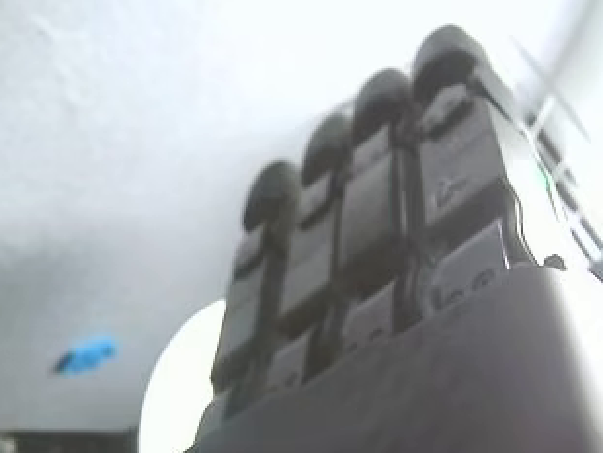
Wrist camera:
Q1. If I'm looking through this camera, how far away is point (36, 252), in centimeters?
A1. Estimated at 36.0 cm.

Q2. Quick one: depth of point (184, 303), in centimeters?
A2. About 58.5 cm.

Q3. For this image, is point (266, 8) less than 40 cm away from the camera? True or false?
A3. true

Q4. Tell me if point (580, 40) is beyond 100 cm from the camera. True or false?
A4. false

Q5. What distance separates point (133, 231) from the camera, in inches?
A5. 15.8 in or so.

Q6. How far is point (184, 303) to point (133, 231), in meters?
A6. Looks like 0.195 m.

